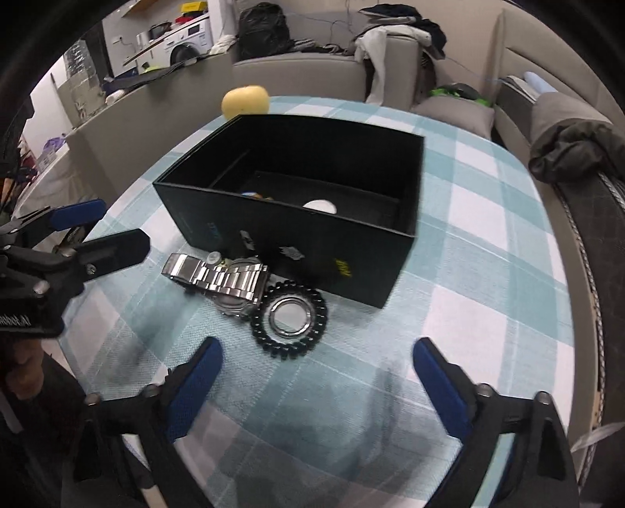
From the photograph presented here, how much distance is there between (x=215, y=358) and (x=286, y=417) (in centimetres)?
5.8

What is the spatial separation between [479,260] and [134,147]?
518 millimetres

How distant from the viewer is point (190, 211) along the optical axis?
0.144m

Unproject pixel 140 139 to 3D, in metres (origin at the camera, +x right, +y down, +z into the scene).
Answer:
(-0.315, -0.231, 0.287)

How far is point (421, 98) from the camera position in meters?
1.204

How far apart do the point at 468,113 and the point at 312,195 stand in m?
1.322

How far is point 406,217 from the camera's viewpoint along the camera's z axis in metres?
0.133

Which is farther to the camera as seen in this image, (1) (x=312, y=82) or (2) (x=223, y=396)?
(1) (x=312, y=82)

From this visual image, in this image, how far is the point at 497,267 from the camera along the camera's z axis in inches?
6.83

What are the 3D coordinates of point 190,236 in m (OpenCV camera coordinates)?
(-0.107, -0.029, 0.176)

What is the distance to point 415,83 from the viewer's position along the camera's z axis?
2.967ft

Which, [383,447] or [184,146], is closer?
[383,447]

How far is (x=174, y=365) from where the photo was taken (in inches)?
5.36

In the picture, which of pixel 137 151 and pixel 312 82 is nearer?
pixel 137 151

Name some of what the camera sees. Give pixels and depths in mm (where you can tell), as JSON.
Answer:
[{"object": "checked worktop", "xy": [488, 250], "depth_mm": 184}, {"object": "shiny metal hoop", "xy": [291, 312]}, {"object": "steel watch", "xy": [219, 279], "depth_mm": 152}, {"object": "black box", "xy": [296, 231], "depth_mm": 123}]

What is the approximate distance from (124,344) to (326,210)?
0.686 ft

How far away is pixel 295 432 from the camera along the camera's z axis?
0.116 metres

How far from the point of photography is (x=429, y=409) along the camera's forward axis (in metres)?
0.119
